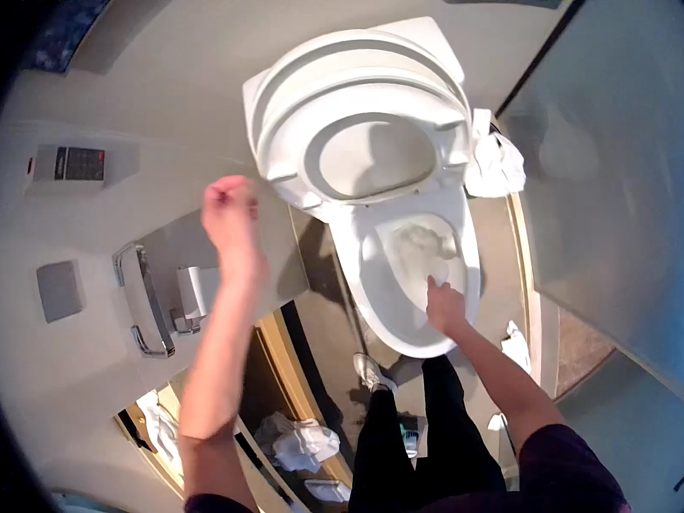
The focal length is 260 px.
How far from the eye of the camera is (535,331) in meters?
0.902

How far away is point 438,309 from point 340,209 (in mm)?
334

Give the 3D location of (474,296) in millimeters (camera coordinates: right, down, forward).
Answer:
(354, 110, 641)

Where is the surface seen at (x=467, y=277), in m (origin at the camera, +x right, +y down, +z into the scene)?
(0.333, 0.057, 0.644)

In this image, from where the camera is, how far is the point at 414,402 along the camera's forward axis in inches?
46.16

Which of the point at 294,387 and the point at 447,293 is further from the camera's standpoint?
the point at 294,387

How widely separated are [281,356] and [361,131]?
0.839 meters

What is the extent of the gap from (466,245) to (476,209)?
50.4 cm

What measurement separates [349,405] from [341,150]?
1.230 m

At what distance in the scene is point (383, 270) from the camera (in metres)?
0.831

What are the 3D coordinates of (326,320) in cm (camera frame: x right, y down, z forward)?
(-7.4, 29.0, 117.9)

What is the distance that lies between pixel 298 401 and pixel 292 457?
0.270 metres

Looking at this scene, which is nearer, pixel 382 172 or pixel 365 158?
pixel 365 158

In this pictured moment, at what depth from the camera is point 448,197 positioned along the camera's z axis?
60.1 cm

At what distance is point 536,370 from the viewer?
0.910 meters

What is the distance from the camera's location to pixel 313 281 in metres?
1.480

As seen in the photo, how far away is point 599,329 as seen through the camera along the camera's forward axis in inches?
20.18

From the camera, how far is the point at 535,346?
90.8 cm

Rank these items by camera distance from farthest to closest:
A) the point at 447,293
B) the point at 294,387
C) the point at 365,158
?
1. the point at 294,387
2. the point at 447,293
3. the point at 365,158

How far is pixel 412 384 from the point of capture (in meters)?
1.242

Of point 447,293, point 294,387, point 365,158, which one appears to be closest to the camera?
point 365,158

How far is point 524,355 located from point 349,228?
996 mm
